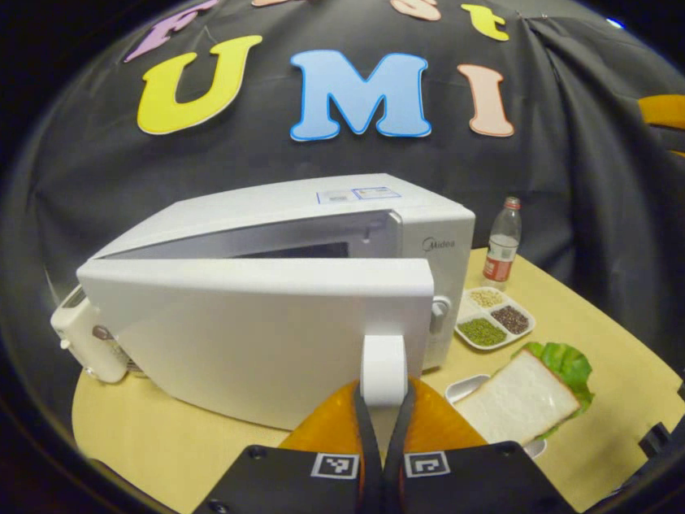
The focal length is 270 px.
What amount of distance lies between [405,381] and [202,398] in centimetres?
22.2

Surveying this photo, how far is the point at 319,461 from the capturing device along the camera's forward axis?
56 millimetres

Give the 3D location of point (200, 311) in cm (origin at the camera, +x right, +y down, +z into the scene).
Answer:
(-8.7, 3.6, 13.8)

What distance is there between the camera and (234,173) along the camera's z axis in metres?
0.550

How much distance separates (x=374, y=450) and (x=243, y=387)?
0.474 ft

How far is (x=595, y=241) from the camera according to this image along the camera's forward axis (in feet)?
1.828

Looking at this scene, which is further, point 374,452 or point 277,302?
point 277,302

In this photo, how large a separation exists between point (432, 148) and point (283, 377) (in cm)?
67.2

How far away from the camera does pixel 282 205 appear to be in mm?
262

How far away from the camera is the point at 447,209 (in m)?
0.215

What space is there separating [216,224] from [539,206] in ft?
2.917

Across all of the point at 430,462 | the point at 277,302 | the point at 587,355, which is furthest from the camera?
the point at 587,355

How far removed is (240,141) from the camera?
1.713ft

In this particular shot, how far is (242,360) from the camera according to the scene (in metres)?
0.152

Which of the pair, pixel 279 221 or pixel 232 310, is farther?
pixel 279 221

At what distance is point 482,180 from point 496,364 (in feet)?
1.906

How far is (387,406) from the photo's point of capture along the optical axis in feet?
0.327

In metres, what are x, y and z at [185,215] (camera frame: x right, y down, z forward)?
(-0.203, -0.061, 0.287)

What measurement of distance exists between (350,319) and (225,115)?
0.623 meters

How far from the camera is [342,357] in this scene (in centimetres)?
13.7

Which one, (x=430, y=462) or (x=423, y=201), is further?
(x=423, y=201)

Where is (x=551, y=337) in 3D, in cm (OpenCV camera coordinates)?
(37.7, 16.5, 34.0)

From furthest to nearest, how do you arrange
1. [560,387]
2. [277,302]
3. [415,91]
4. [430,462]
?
[415,91] > [560,387] > [277,302] > [430,462]
